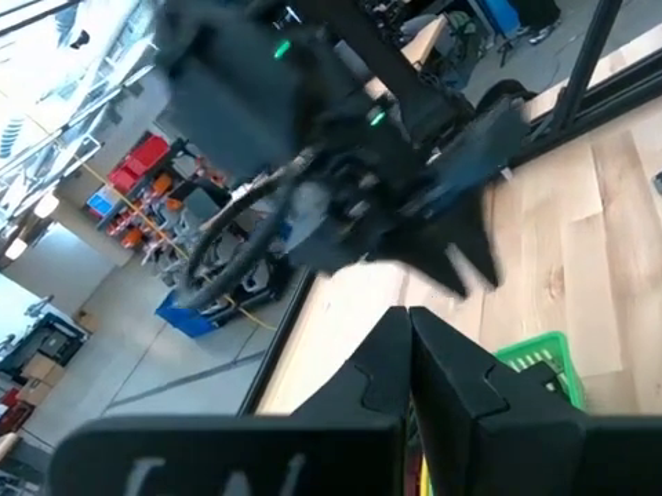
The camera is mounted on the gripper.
Looking through the camera, the spot at (475, 463) is about 6 centimetres away.
The scene depth at the spot at (29, 61) is 481 centimetres.
Relative to the camera, the spot at (35, 469) sits at a depth of 226 centimetres.
The spot at (273, 310) and the spot at (35, 469) are 159 centimetres apart.
